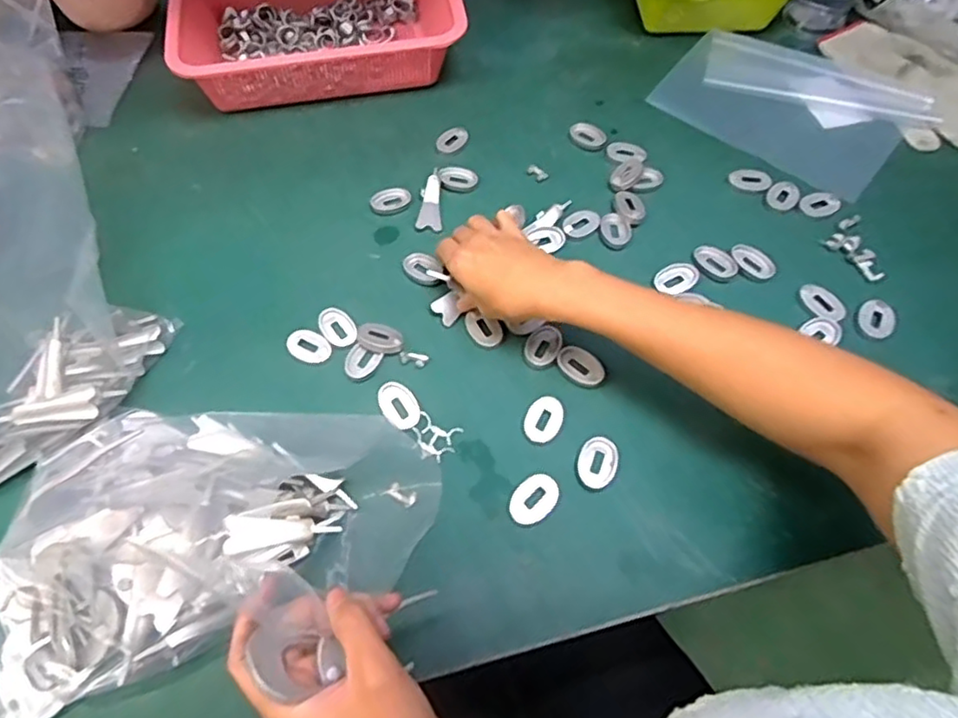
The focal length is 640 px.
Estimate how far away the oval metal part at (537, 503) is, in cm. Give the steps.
Edges: (513, 521), (554, 479)
Physical size ≈ 4.1 cm
Size in pixels = √((554 − 513)² + (521 − 479)²) = 59 px
Distance = focal length × physical size ÷ size in pixels = 640 × 4.1 ÷ 59 = 44.5 cm
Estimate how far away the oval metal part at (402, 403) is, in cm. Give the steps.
Edges: (382, 385), (414, 428)
Physical size ≈ 4.1 cm
Size in pixels = √((414 − 382)² + (428 − 385)²) = 54 px
Distance = focal length × physical size ÷ size in pixels = 640 × 4.1 ÷ 54 = 48.6 cm
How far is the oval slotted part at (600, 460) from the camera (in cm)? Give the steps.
Edges: (597, 436), (597, 491)
Physical size ≈ 3.9 cm
Size in pixels = 491 − 436 = 55 px
Distance = focal length × physical size ÷ size in pixels = 640 × 3.9 ÷ 55 = 45.4 cm
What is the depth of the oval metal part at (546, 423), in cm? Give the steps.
Edges: (543, 396), (543, 444)
Physical size ≈ 3.6 cm
Size in pixels = 444 − 396 = 48 px
Distance = focal length × physical size ÷ size in pixels = 640 × 3.6 ÷ 48 = 48.0 cm
